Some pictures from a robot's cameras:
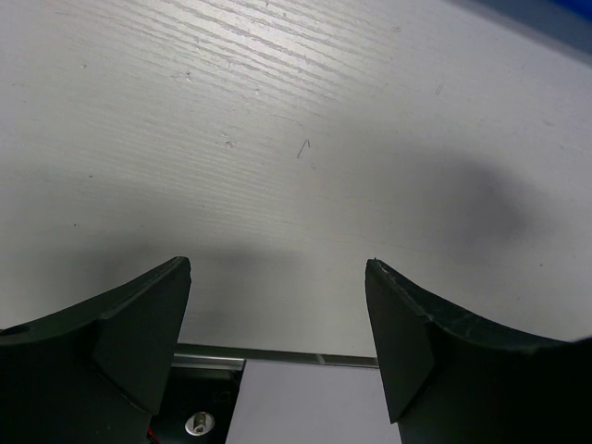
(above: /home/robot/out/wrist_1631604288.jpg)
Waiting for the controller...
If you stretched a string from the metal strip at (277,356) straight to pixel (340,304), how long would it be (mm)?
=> 59
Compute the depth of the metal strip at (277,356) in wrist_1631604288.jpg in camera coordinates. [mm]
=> 262
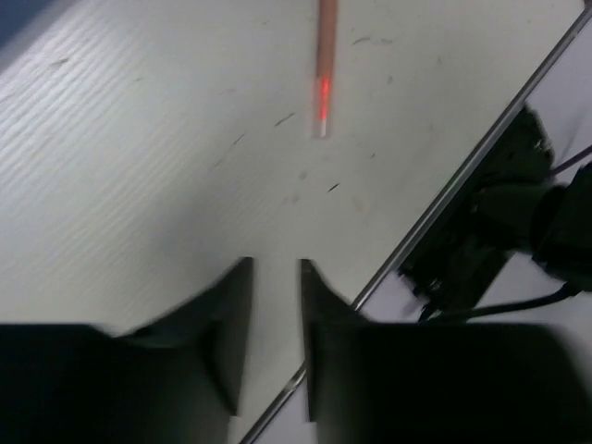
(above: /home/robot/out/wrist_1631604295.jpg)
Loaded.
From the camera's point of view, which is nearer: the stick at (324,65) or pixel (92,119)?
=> pixel (92,119)
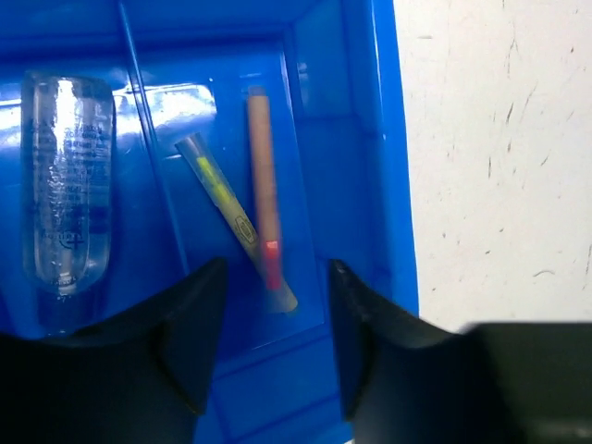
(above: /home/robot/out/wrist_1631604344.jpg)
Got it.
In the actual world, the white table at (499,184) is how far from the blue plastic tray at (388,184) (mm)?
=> 187
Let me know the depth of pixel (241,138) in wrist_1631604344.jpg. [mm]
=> 198
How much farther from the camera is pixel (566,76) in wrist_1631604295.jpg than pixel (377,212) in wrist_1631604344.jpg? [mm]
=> 197
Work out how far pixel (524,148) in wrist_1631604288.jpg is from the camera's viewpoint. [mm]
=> 271
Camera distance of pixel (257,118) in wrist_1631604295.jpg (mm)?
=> 229
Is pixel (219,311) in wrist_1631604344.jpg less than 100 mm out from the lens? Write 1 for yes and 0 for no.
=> 0
